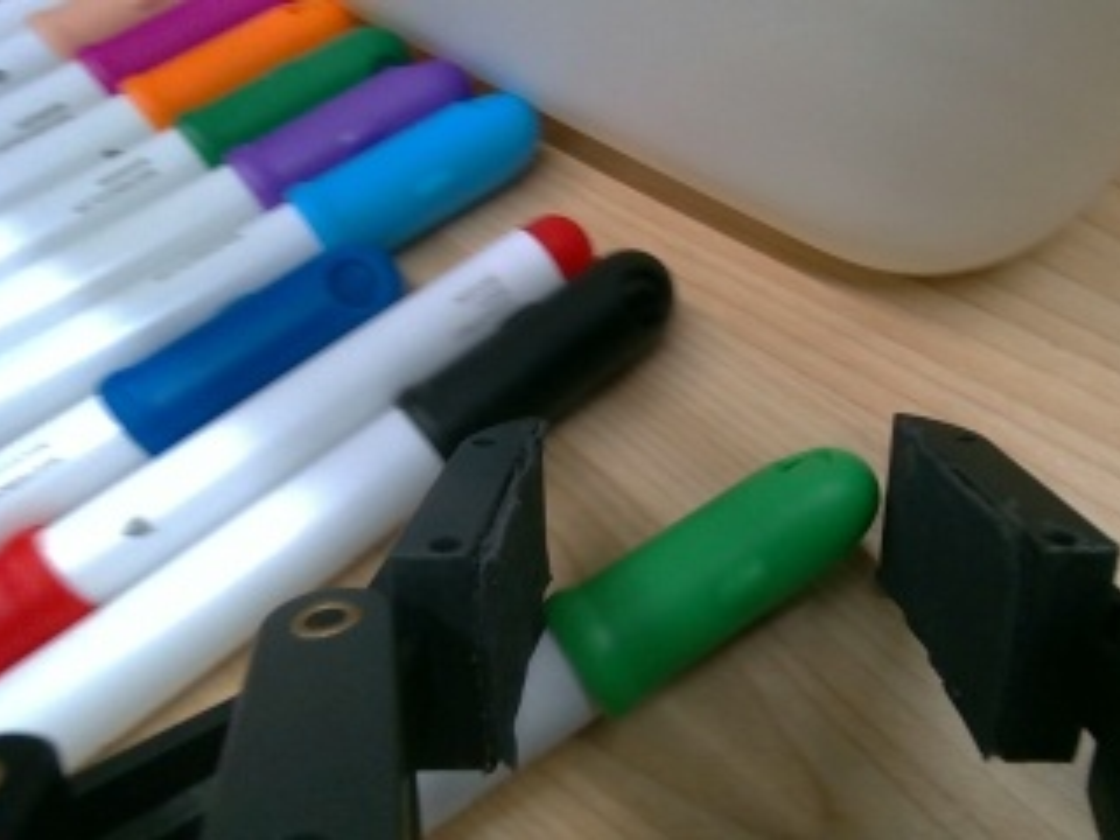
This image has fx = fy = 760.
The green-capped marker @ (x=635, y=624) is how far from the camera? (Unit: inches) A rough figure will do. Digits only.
4

